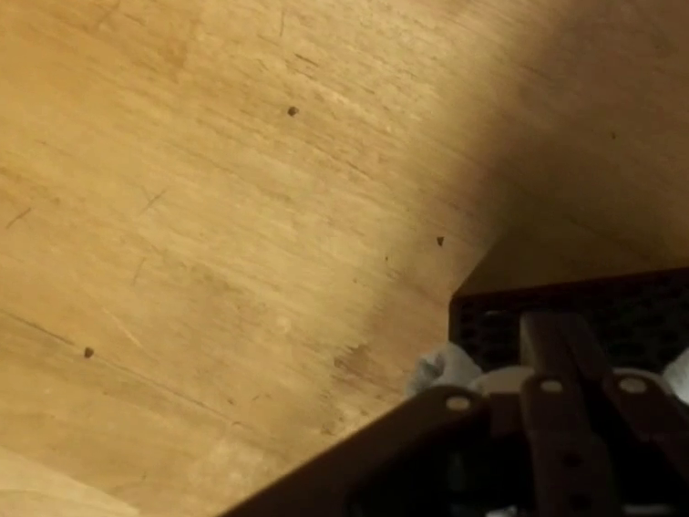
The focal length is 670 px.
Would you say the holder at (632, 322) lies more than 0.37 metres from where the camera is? No
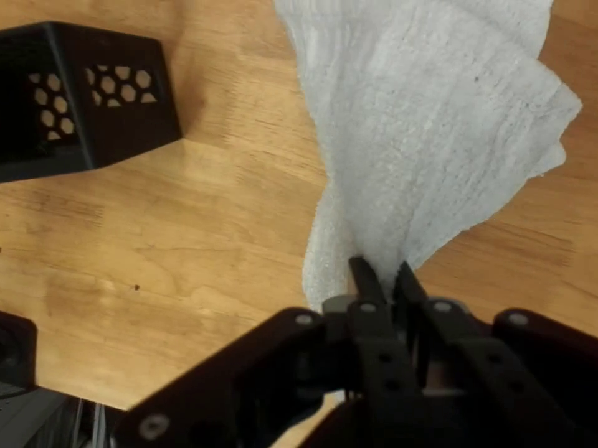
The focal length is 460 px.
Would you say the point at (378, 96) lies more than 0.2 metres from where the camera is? No
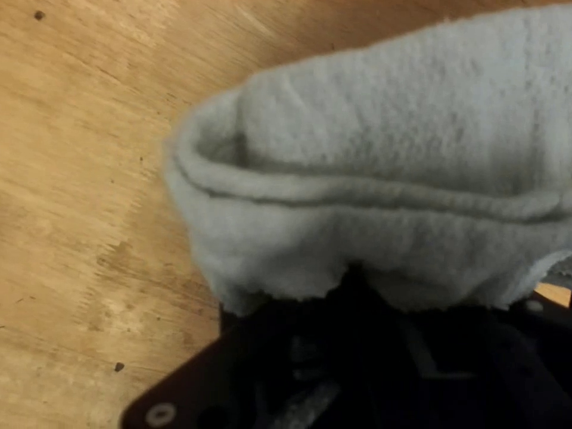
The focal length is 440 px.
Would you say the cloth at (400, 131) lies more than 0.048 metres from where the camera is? Yes
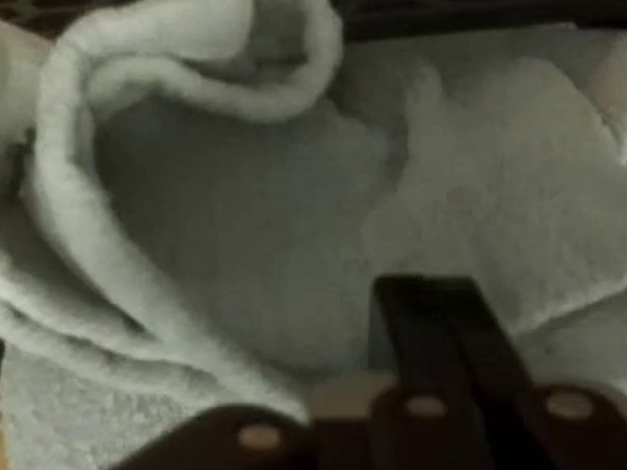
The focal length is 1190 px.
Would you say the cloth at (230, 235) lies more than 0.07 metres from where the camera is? Yes
